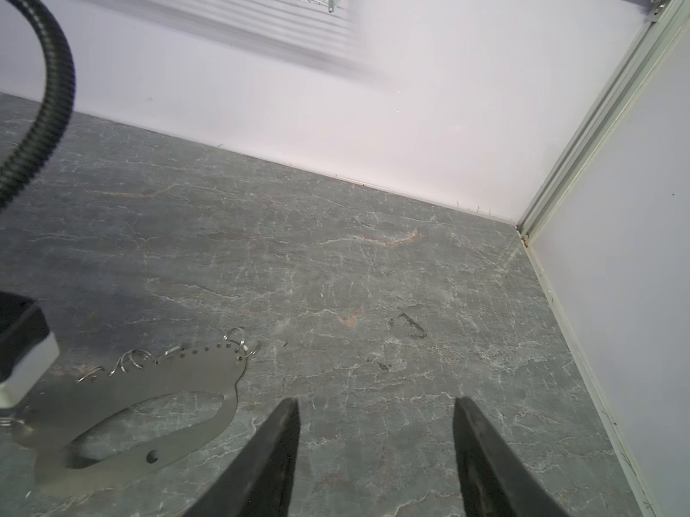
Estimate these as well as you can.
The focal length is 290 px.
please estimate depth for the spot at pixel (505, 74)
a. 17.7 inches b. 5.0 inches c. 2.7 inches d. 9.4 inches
a
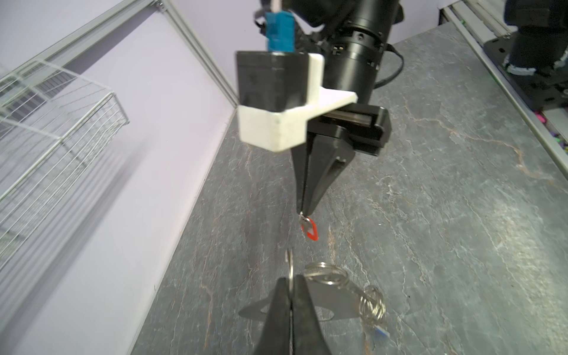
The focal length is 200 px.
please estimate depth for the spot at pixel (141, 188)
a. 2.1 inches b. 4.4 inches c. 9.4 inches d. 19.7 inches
d
